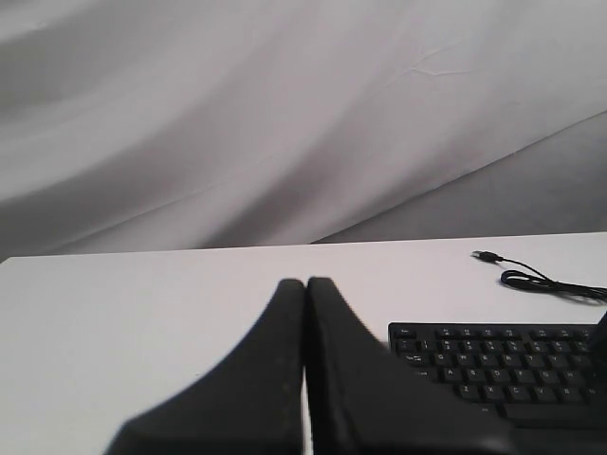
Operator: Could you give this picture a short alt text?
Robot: Black keyboard and cable on a white table
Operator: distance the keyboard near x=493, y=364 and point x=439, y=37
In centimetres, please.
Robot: Measured point to point, the keyboard near x=493, y=364 and point x=439, y=37 are 43.0 cm apart.
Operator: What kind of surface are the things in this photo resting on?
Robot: A plain white tabletop
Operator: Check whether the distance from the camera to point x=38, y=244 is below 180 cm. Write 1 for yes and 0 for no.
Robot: 1
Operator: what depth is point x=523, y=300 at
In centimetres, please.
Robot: Point x=523, y=300 lies at roughly 42.9 cm from the camera.
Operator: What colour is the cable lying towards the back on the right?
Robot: Black
